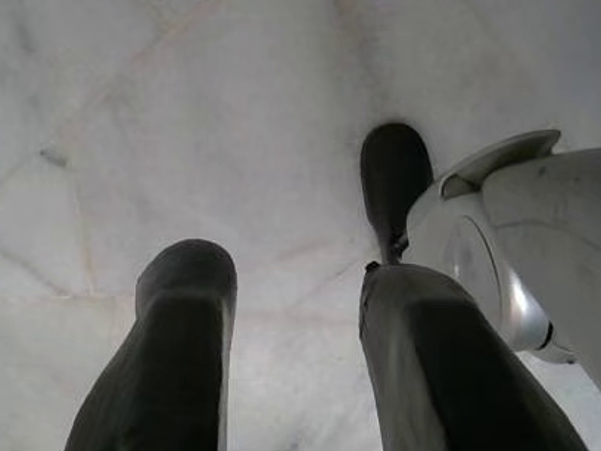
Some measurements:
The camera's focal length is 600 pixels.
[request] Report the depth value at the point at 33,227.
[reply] 25 in.
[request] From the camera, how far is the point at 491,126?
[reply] 25 in.
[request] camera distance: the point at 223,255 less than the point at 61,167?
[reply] Yes.
